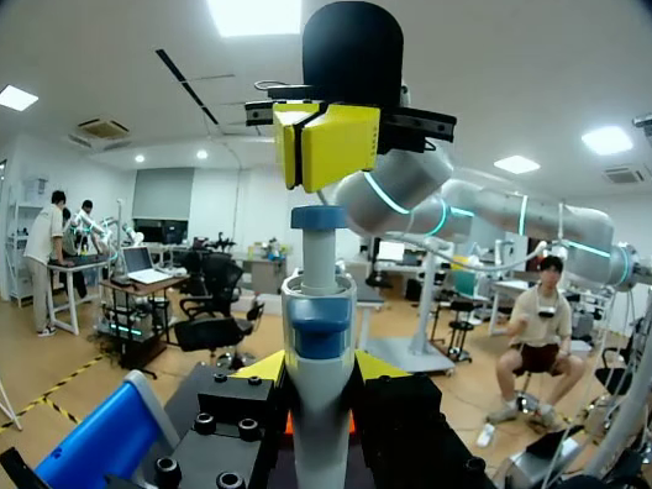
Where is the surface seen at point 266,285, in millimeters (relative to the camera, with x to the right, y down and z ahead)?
(-898, 621, 3844)

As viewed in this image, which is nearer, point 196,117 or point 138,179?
point 196,117

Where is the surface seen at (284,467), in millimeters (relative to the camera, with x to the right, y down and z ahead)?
(-73, 413, 352)

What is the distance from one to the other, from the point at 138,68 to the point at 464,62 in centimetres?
275.8

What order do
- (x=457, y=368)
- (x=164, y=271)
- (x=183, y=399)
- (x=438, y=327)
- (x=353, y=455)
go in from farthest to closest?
1. (x=438, y=327)
2. (x=457, y=368)
3. (x=164, y=271)
4. (x=183, y=399)
5. (x=353, y=455)

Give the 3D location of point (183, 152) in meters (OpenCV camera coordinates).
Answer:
(-2.518, -1.668, 3.976)

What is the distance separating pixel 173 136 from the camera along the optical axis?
133.31 inches

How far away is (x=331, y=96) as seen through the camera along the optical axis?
0.492 ft

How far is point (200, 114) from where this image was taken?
9.010ft

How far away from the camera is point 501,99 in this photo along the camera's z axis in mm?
1802

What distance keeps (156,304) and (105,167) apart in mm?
4069

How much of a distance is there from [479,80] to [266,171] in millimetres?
4283

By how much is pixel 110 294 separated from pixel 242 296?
1875 mm

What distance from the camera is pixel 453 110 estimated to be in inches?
91.17

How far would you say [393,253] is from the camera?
5434 millimetres

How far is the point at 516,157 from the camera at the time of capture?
301.6 centimetres

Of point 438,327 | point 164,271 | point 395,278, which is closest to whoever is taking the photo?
point 164,271

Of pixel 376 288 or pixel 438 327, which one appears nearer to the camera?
pixel 438 327

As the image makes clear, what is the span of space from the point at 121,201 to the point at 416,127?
3.143 m

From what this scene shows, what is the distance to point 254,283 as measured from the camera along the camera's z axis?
151.19 inches

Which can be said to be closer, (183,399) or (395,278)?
(183,399)

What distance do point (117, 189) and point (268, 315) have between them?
456.3cm

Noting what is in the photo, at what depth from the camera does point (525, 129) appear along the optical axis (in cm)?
217.1
